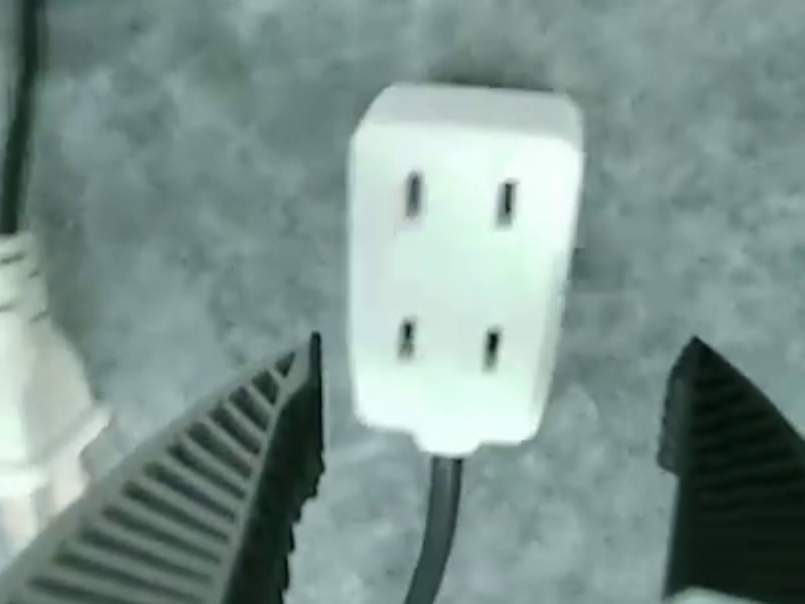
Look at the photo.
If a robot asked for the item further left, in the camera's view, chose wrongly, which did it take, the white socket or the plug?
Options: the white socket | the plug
the white socket
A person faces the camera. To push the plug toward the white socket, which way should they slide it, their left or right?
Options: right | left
left
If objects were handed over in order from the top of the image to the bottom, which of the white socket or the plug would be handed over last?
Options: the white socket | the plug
the plug
